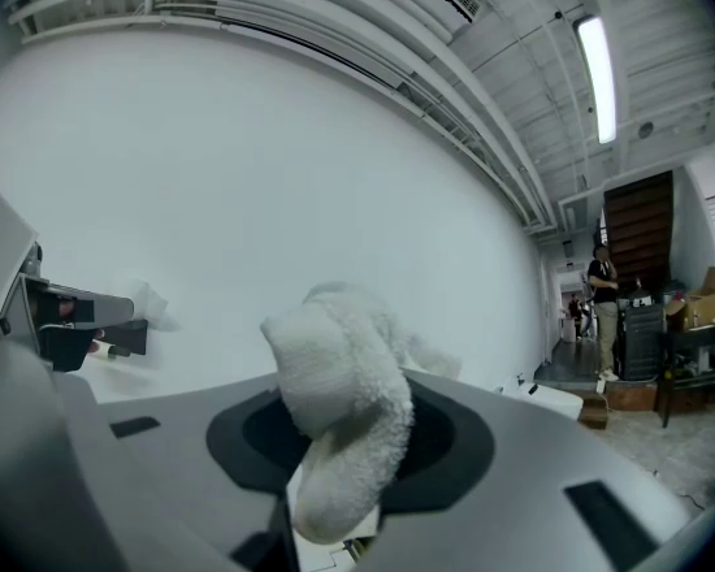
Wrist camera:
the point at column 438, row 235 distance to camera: 40.5 inches
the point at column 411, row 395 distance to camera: 3.0 inches
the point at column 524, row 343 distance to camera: 70.1 inches
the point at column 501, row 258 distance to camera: 61.5 inches
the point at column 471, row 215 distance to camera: 52.1 inches
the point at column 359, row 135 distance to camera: 32.1 inches
